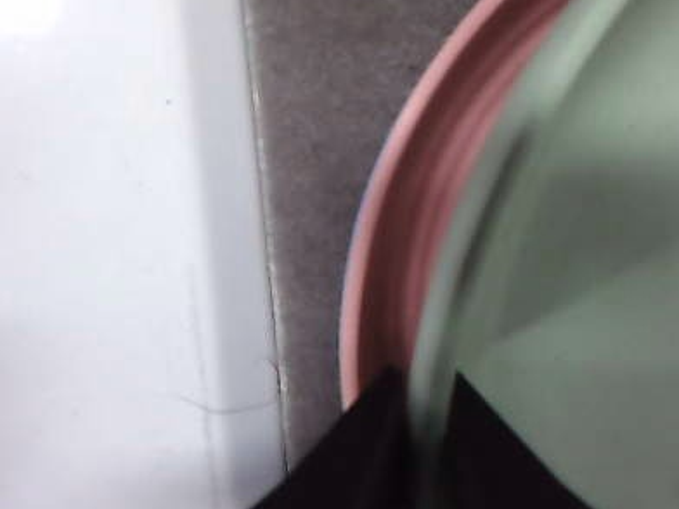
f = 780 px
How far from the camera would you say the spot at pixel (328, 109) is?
Approximately 7.0 in.
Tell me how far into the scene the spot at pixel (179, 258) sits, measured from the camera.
Approximately 7.2 in.
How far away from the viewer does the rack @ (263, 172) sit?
Not in frame.
